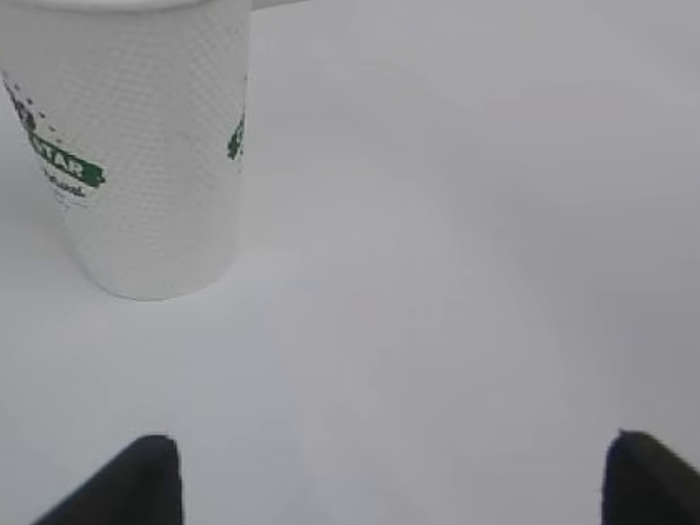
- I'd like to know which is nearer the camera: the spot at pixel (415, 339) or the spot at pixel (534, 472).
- Looking at the spot at pixel (415, 339) and the spot at pixel (534, 472), what sits nearer the lens is the spot at pixel (534, 472).
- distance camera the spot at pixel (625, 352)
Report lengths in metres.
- Measured from the camera, the spot at pixel (625, 352) is 0.279 meters away.
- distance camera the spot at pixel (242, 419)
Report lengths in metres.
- The spot at pixel (242, 419) is at a depth of 0.255 meters.
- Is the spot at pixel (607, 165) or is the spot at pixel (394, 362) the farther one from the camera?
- For the spot at pixel (607, 165) versus the spot at pixel (394, 362), the deeper object is the spot at pixel (607, 165).
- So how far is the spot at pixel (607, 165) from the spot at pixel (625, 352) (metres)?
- Going straight from the spot at pixel (607, 165) to the spot at pixel (625, 352) covers 0.114 meters.
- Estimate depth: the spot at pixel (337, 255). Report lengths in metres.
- In this image, the depth of the spot at pixel (337, 255) is roughly 0.314 meters.
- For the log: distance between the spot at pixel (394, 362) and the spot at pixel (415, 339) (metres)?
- A straight line from the spot at pixel (394, 362) to the spot at pixel (415, 339) would be 0.013 meters long.
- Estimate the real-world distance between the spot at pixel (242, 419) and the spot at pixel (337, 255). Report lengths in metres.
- Taking depth into account, the spot at pixel (242, 419) and the spot at pixel (337, 255) are 0.083 meters apart.
